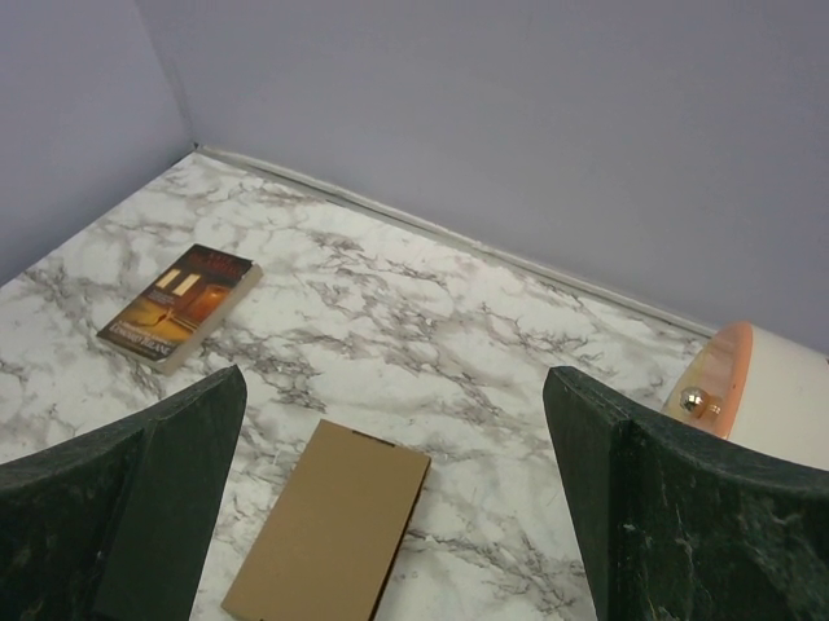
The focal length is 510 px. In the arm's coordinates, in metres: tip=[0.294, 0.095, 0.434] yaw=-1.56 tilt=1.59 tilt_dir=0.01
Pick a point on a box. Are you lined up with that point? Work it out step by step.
Box: at (317, 563)
Where the gripper would land, going straight down: below the image
Offset right in the image ≈ -0.091 m
Offset up in the image ≈ 0.051 m
Image right, in the arm's axes = (cos(yaw), sin(yaw)) = (cos(-1.56), sin(-1.56)) = (0.011, -1.000)
Image up, in the arm's axes = (-sin(yaw), cos(yaw)) = (1.000, 0.011)
Move = offset right × image right + offset up × image up = -0.091 × (0.011, -1.000) + 0.051 × (1.000, 0.011) = (0.050, 0.092) m
Target = tip + move = (0.294, 0.095) + (0.050, 0.092) = (0.344, 0.187) m
Distance to move = √(0.050² + 0.092²) = 0.105 m
Lined up (within 0.02 m)? 0.105 ≥ 0.02, so no
